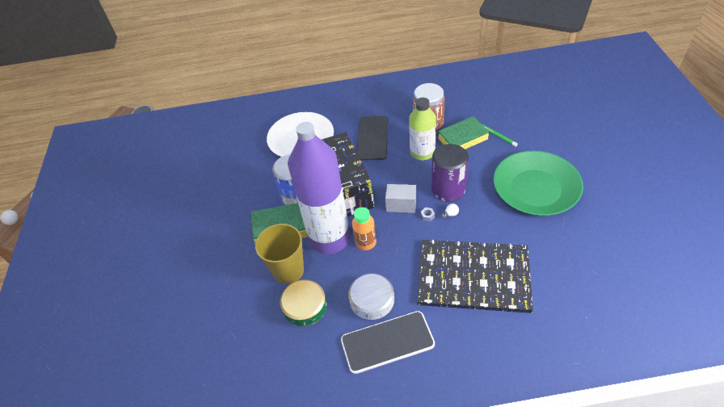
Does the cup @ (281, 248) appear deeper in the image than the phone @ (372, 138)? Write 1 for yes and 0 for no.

0

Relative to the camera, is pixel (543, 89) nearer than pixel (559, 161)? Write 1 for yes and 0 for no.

0

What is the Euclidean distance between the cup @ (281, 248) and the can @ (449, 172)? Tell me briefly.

I get 14.7 in.

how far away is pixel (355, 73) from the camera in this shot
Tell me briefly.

The depth is 114.5 in.

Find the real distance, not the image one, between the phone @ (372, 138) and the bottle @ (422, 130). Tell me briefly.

About 6.3 in, straight-line.

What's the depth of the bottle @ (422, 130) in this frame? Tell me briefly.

It's roughly 46.8 in from the lens.

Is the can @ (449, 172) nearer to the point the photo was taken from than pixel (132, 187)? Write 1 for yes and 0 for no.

1

